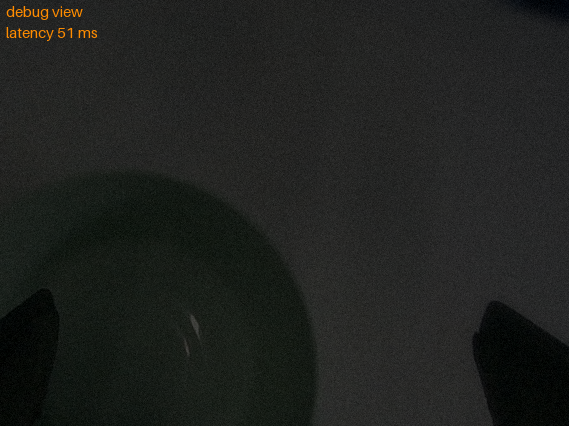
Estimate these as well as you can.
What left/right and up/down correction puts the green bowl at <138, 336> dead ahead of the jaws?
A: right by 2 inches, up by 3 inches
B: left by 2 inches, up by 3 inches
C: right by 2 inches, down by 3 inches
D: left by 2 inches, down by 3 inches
D: left by 2 inches, down by 3 inches
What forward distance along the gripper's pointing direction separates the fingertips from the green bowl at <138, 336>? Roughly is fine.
2 inches
